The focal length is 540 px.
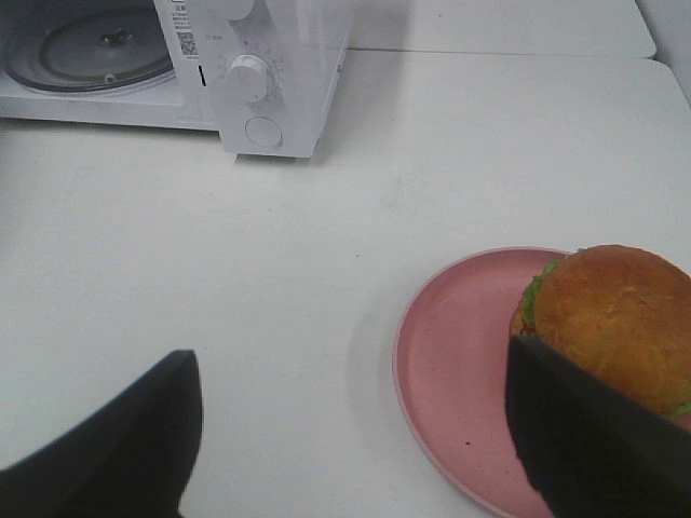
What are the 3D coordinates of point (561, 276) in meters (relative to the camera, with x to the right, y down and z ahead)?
(0.130, 0.022, 0.327)

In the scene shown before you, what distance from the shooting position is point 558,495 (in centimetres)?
10.3

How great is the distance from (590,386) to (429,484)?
27.0 cm

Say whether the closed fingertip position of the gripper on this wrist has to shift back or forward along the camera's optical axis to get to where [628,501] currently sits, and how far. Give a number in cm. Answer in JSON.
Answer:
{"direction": "back", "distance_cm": 3.7}

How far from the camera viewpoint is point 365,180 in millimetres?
531

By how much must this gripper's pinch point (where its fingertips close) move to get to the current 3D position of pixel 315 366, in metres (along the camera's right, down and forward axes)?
(-0.022, 0.062, 0.275)

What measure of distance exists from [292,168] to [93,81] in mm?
224

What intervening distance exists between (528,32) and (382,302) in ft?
1.58

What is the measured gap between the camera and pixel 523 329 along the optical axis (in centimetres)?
35.8

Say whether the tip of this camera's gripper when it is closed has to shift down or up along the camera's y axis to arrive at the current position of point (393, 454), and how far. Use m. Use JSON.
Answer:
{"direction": "down", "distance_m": 0.109}

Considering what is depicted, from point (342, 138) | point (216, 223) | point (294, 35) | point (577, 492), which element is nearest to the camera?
point (577, 492)

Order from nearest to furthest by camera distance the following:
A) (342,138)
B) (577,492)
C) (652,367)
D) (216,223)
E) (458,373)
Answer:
(577,492) → (652,367) → (458,373) → (216,223) → (342,138)

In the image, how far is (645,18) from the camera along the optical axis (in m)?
0.73

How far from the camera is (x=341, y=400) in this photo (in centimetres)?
37.7

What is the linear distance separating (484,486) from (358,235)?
0.746 ft

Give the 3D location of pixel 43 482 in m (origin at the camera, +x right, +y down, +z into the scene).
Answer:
(-0.037, 0.030, 0.067)

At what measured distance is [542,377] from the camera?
11.0cm

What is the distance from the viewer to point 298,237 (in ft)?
1.58

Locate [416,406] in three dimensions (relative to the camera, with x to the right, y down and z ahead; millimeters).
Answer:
(48, 113, 367)

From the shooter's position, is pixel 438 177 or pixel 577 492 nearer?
pixel 577 492

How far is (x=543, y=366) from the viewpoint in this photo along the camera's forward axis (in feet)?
0.36

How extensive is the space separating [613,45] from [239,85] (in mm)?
498

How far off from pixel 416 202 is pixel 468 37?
1.063ft

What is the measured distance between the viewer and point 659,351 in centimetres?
28.1

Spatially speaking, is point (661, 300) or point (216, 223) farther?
point (216, 223)

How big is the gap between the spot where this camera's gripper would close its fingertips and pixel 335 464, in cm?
25.5

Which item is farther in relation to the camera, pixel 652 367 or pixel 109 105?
pixel 109 105
